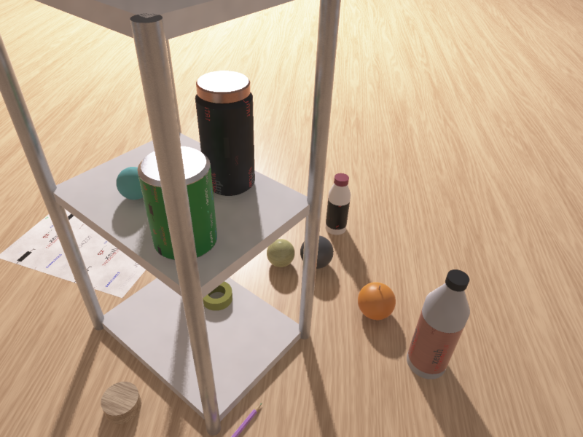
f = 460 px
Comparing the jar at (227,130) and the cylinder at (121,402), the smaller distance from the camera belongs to the jar.
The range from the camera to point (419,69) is one hundred seventy-five centimetres.
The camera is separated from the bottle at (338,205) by ninety-six centimetres.
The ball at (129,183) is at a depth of fifty-eight centimetres.
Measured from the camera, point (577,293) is ninety centimetres away.
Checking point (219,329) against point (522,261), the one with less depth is point (219,329).
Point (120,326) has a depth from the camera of seventy-eight centimetres.
